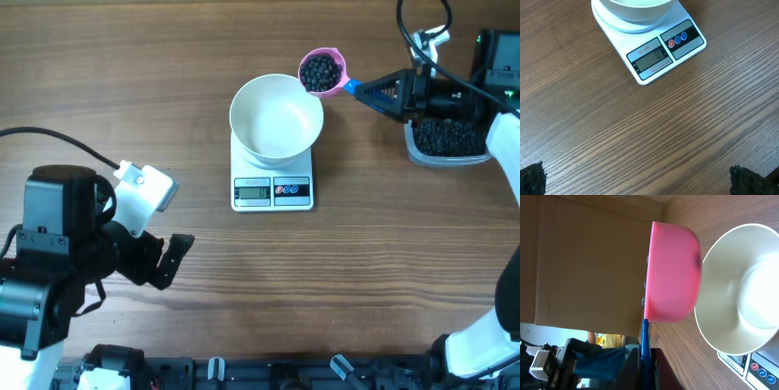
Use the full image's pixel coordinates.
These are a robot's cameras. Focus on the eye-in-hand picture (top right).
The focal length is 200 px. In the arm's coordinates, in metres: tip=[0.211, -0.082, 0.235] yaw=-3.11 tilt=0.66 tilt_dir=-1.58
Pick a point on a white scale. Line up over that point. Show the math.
White scale: pixel (657, 52)
Spot straight below the gripper: (635, 154)
Gap right in the picture ≈ 0.036 m
Gap up in the picture ≈ 0.177 m
Picture right, in the arm's axes = (cos(yaw), sin(yaw)) = (cos(-3.11), sin(-3.11)) = (-1.000, -0.032)
Picture up, in the arm's axes = (-sin(yaw), cos(yaw)) = (0.032, -1.000)
Move = gap right × picture right + gap up × picture up = 0.036 × (-1.000, -0.032) + 0.177 × (0.032, -1.000) = (-0.030, -0.178) m
Target = tip + move = (0.211, -0.082) + (-0.030, -0.178) = (0.181, -0.260) m
Distance to move = √((-0.030)² + (-0.178)²) = 0.181 m
Lined up before the move (within 0.02 m)? 0.181 ≥ 0.02, so no
